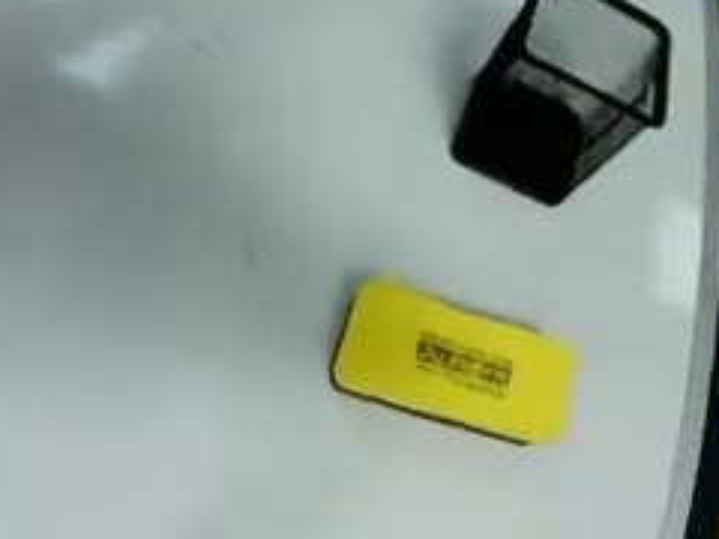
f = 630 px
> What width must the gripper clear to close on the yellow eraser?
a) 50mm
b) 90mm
a
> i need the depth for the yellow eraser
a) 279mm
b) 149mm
a
